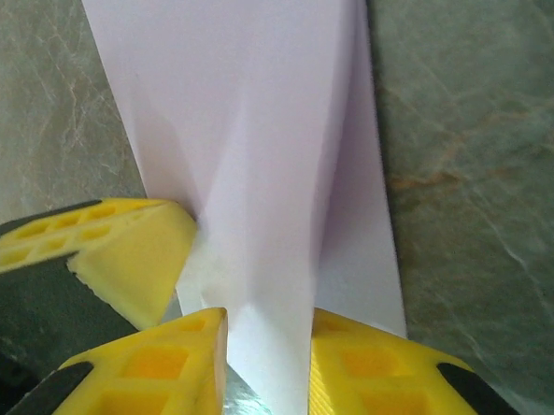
Q: whats the distance gripper tips -> the paper at (226, 60)
A: 7 cm
